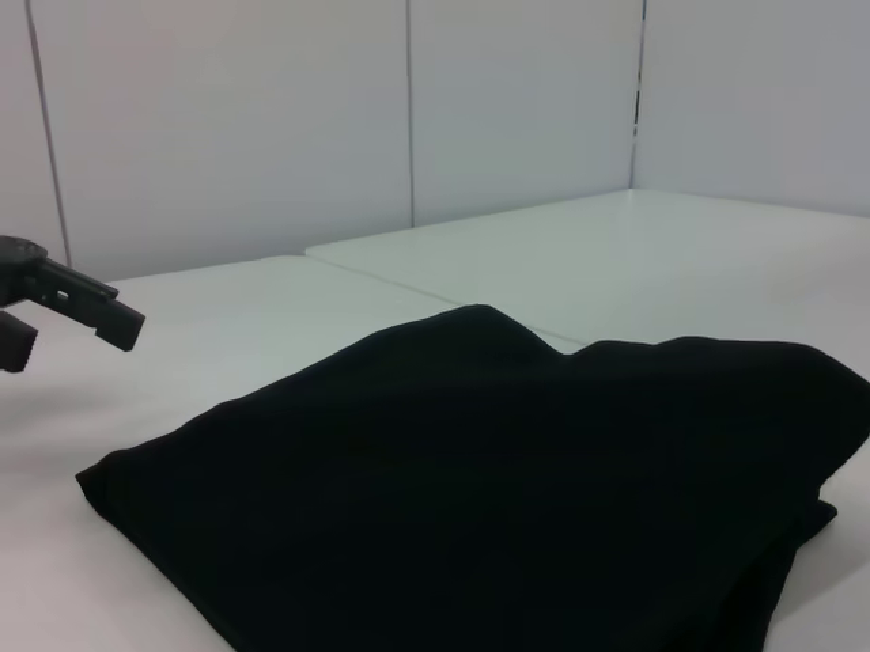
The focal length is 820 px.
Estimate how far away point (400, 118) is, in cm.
99.1
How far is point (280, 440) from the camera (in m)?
0.419
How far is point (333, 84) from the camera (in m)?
0.930
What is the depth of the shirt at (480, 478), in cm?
38.5
